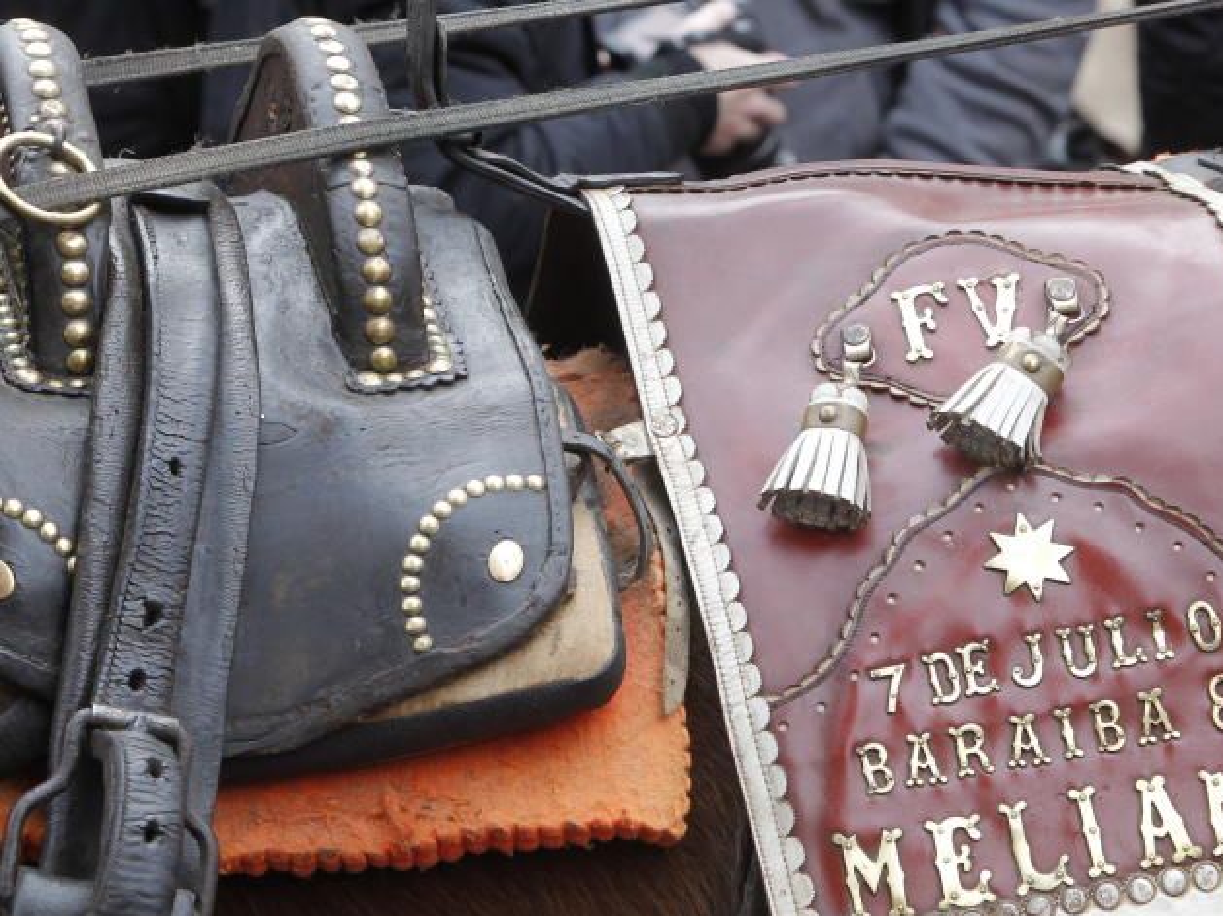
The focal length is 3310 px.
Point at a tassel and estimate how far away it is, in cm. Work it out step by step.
Pixel: (829, 452)
Opposite edges: (807, 526), (864, 325)
Size in the image = √((864 - 807)² + (526 - 325)²) = 209 px
True size ≈ 12.4 cm
Depth = focal length × true size / size in the image = 3310 × 12.4 / 209 = 196.4 cm
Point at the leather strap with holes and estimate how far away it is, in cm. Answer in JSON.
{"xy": [160, 627], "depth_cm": 187.0}
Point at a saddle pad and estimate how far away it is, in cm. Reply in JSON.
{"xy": [1039, 596], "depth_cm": 199.7}
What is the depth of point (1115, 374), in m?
2.056
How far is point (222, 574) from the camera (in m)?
1.897
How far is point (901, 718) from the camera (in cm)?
198.3
